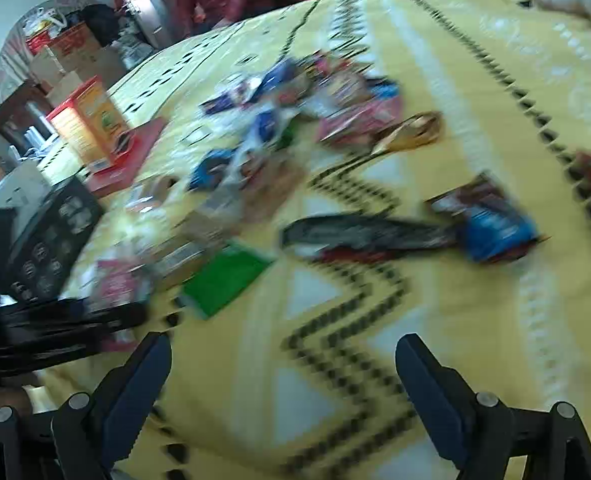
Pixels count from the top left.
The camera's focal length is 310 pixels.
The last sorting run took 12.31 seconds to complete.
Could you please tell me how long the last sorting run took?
12.31 seconds
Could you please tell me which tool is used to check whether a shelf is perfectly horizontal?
A spirit level
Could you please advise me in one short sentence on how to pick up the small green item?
Grip it gently by its opposite edges and lift it slowly so that it isn't crushed.
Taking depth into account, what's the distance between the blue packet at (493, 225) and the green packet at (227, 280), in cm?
17.8
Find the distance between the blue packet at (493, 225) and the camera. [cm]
15.0
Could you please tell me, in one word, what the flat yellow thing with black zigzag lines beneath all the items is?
Cloth
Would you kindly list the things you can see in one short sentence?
I can see a robot gripper, many colourful wrapped packets, an orange and yellow box and a dark box on a patterned cloth.
